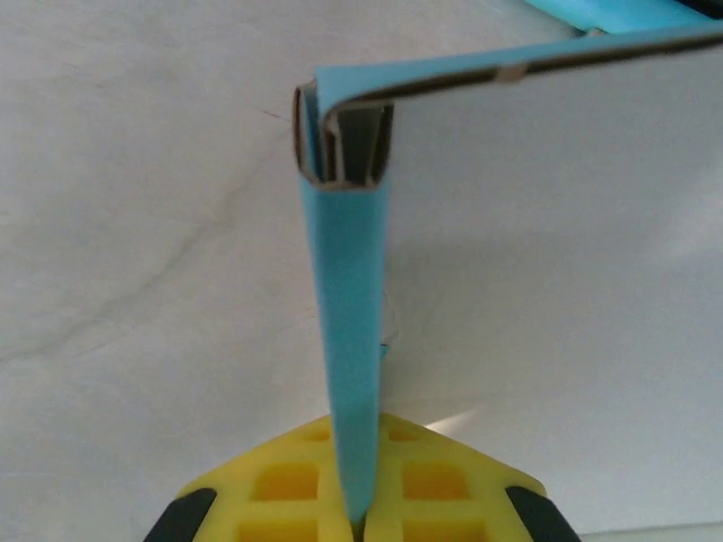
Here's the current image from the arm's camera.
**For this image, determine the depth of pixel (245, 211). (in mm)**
241 millimetres

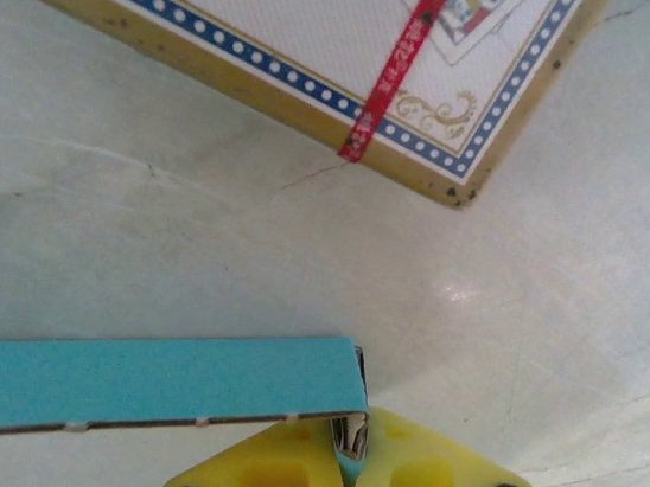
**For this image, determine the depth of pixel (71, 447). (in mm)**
97 millimetres

